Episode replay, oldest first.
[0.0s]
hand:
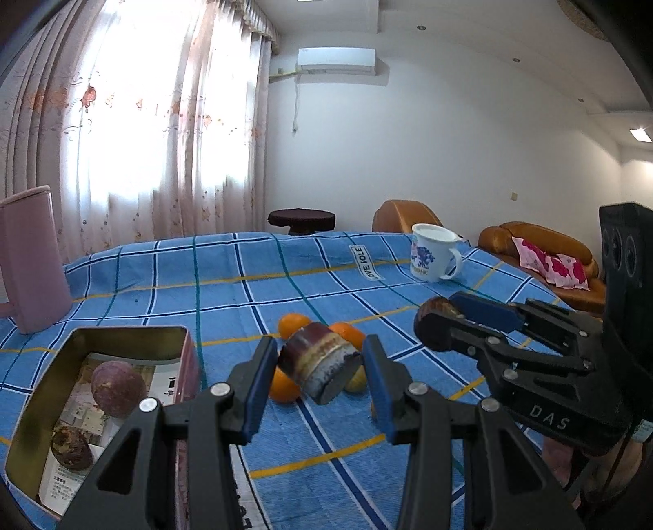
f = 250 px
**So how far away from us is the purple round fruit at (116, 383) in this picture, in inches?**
I'd say 5.0 inches.

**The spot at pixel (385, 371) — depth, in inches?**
I'd say 3.5 inches.

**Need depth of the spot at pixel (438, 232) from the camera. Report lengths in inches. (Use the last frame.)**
It's about 18.2 inches away.

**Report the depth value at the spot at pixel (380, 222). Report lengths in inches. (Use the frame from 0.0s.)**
That's 71.2 inches.

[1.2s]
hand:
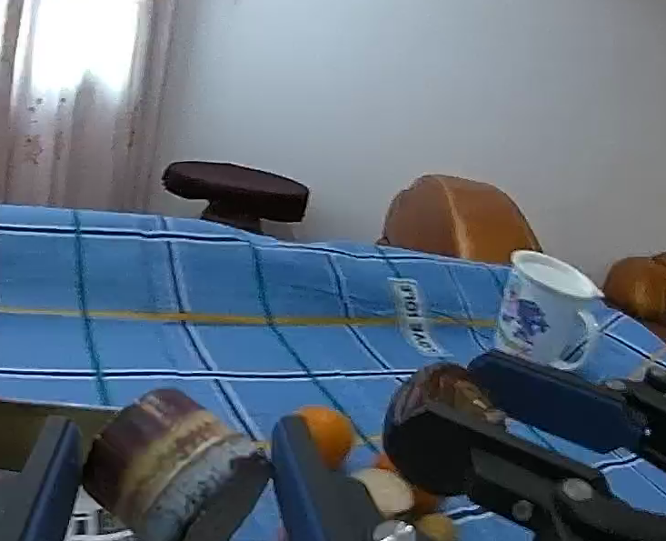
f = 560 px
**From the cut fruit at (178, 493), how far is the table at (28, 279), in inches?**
About 13.7 inches.

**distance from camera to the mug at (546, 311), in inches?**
Roughly 20.3 inches from the viewpoint.

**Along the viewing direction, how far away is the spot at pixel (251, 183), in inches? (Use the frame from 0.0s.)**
Depth: 84.5 inches.

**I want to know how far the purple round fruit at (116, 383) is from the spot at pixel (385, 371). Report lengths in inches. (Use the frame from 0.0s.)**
Just about 7.3 inches.

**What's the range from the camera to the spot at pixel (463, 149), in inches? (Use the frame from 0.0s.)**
Its depth is about 81.2 inches.

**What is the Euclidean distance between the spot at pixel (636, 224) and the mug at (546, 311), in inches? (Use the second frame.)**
About 102.4 inches.

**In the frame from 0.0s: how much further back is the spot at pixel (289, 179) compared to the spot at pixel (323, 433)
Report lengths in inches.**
Something like 90.3 inches.

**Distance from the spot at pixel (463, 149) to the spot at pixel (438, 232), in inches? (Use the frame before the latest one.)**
Around 95.1 inches, point to point.

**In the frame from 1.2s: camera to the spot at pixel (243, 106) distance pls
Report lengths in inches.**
That's 100.3 inches.

